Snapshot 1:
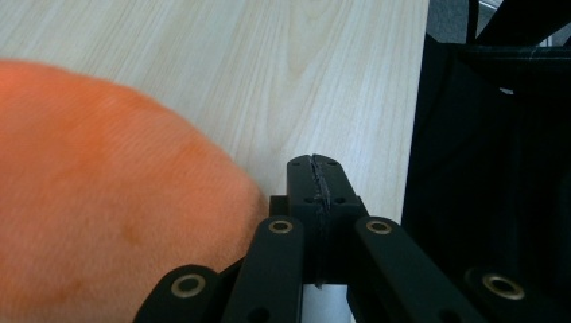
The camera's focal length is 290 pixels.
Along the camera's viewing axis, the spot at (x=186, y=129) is 5.1 inches out.
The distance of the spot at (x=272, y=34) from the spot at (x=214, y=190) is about 3.6 inches.
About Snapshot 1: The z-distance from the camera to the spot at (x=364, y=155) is 5.8 inches.
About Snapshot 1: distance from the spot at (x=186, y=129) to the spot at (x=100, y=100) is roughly 1.5 inches
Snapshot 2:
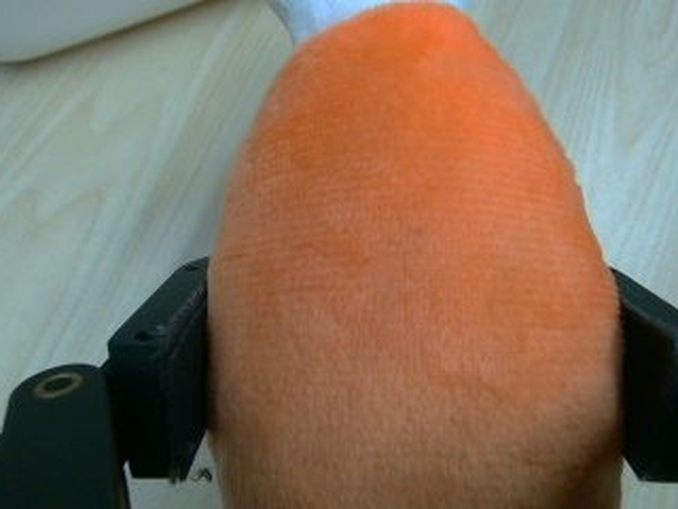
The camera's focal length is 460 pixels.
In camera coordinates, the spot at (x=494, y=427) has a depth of 2.4 inches.
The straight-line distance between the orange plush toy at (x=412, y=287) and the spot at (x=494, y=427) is 0.8 inches.
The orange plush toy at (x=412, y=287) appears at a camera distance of 2.5 inches.
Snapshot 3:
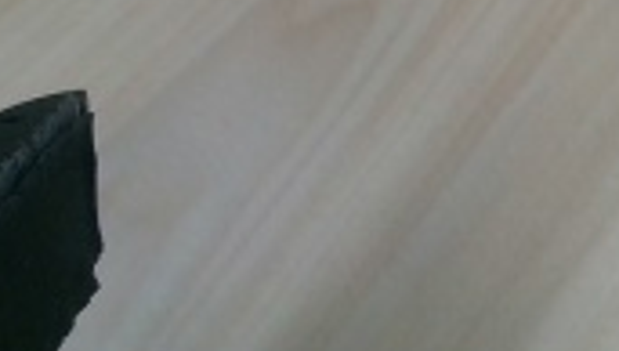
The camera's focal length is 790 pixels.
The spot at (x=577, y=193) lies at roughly 7.9 inches from the camera.
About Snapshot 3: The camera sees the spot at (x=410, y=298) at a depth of 7.7 inches.
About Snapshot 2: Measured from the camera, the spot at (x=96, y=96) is 6.8 inches away.
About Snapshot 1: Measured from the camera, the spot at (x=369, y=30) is 6.7 inches away.
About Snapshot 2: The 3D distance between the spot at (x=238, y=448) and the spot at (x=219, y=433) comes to 0.2 inches.
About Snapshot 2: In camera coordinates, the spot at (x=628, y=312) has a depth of 3.0 inches.
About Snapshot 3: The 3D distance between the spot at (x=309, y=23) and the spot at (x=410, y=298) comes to 3.2 inches.
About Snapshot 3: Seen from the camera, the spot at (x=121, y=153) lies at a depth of 8.3 inches.
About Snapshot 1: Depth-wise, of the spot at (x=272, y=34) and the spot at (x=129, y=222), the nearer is the spot at (x=129, y=222).
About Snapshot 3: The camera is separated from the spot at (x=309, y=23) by 8.8 inches.
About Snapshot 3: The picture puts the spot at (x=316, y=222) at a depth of 8.0 inches.
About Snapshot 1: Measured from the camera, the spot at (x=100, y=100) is 4.9 inches away.
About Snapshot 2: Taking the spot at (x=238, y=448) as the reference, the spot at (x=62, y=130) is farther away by 4.0 inches.
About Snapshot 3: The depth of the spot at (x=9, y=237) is 3.0 inches.
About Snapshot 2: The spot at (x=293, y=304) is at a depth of 2.7 inches.
